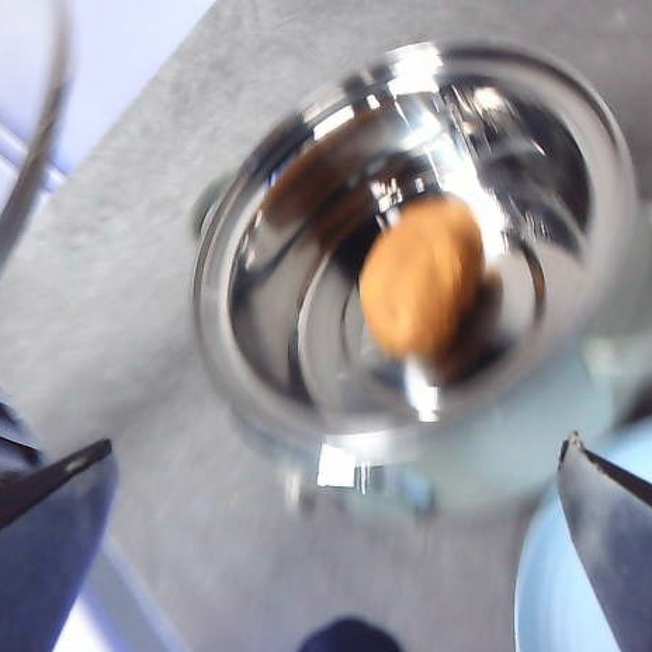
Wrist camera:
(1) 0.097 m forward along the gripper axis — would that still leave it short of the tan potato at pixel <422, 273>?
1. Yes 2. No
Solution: 1
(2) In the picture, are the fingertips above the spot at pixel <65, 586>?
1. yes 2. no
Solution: 1
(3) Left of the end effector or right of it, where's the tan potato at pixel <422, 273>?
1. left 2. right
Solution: 2
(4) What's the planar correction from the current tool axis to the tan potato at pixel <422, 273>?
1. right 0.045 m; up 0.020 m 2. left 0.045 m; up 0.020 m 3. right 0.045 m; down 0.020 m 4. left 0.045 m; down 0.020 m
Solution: 3
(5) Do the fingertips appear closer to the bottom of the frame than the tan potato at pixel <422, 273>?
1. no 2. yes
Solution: 2
